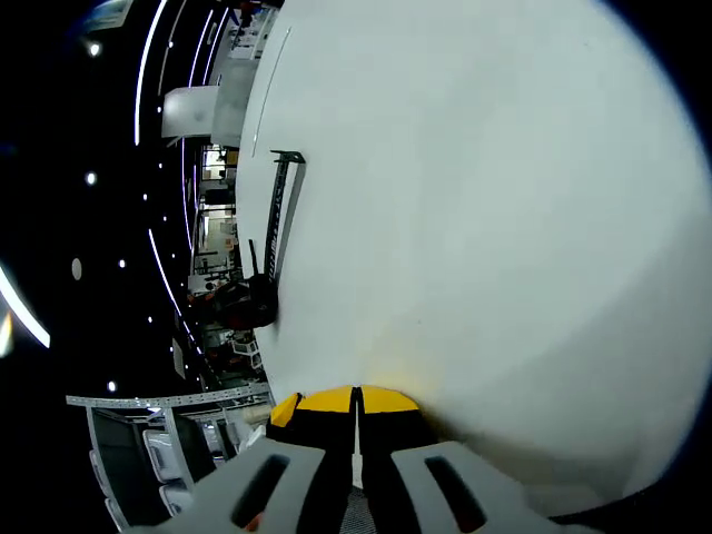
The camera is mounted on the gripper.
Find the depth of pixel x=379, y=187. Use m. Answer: 0.094
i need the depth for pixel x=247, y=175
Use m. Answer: 0.486
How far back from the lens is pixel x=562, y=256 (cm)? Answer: 4.0
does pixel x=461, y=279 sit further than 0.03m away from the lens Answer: yes
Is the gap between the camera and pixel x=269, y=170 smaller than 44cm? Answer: yes
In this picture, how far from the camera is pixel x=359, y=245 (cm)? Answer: 11.1
